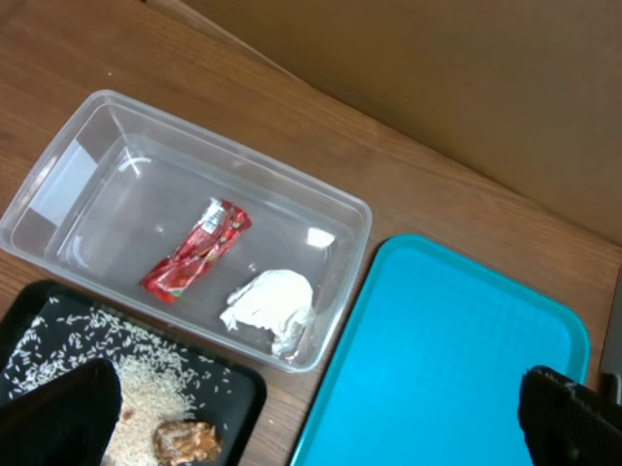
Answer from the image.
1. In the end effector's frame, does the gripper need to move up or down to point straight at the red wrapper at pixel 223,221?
Shift down.
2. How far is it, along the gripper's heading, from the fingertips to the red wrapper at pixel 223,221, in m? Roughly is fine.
Estimated 0.37 meters.
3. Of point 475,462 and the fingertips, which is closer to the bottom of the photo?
Point 475,462 is nearer the bottom of the photo than the fingertips.
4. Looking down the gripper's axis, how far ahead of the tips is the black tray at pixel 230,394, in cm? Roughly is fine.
27 centimeters more.
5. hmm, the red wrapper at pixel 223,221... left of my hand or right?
Hmm, left.
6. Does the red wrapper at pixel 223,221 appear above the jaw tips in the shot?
Yes.
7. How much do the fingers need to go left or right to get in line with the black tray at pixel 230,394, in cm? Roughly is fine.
Should be 10 centimeters left.
